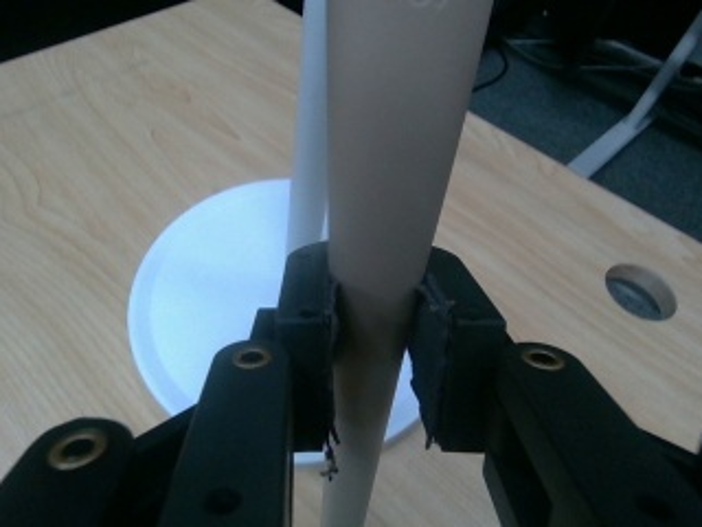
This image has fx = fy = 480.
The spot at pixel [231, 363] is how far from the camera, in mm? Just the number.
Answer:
69
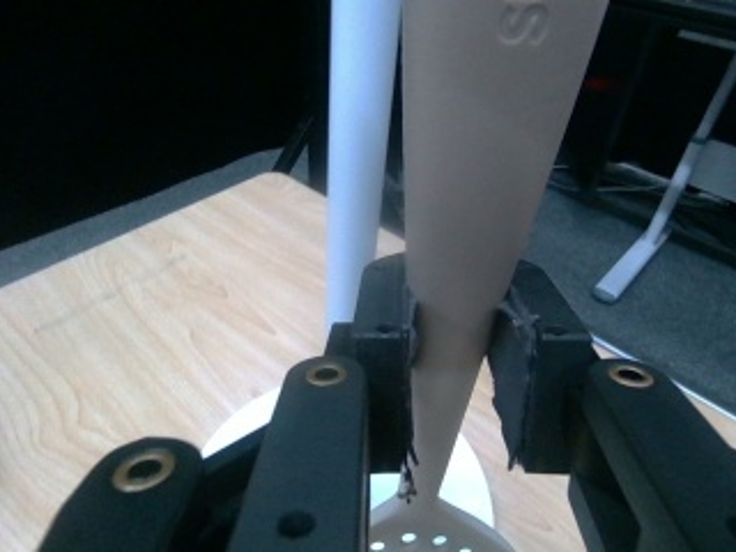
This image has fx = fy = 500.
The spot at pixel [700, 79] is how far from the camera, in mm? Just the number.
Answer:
1645
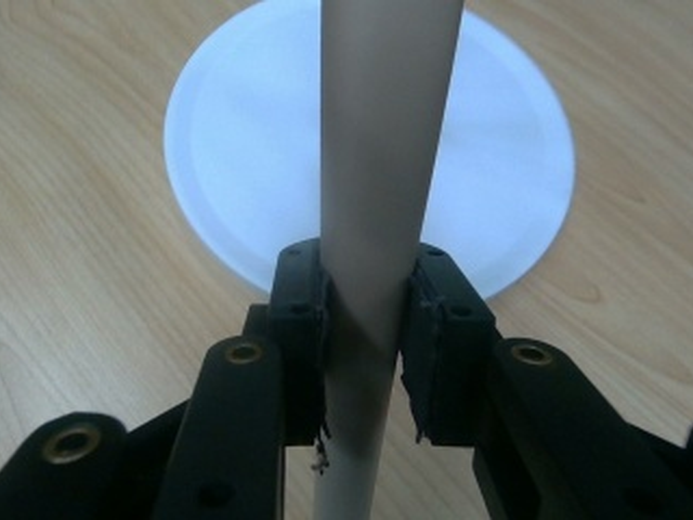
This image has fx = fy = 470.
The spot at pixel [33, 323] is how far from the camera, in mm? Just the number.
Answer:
196
